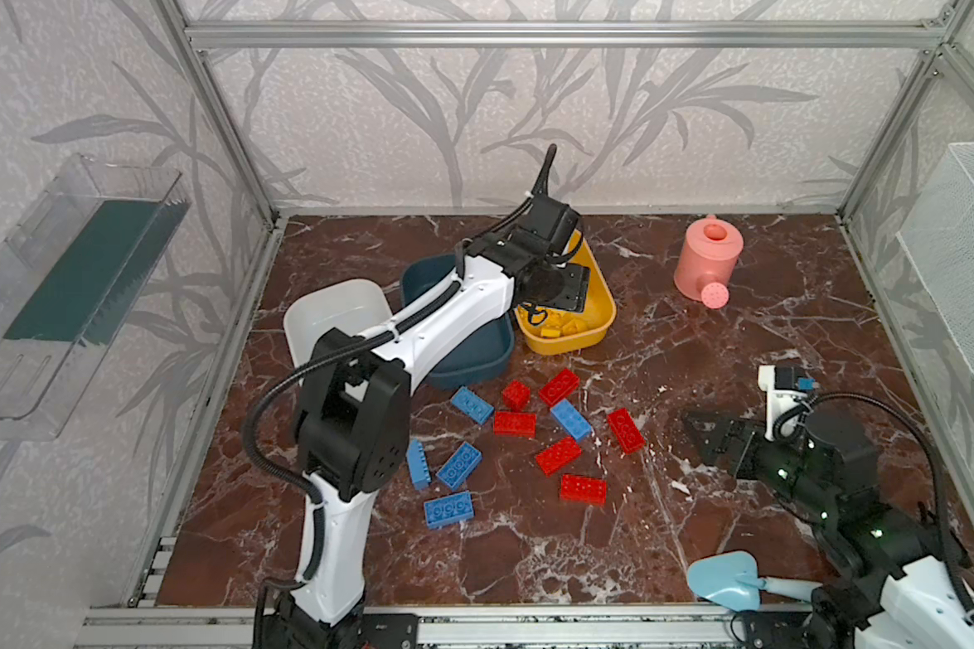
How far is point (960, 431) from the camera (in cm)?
96.8
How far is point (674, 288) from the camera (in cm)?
111.6
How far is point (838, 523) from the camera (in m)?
0.627
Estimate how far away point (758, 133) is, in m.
1.140
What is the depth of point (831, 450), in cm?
61.5
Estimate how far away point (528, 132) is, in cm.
113.7
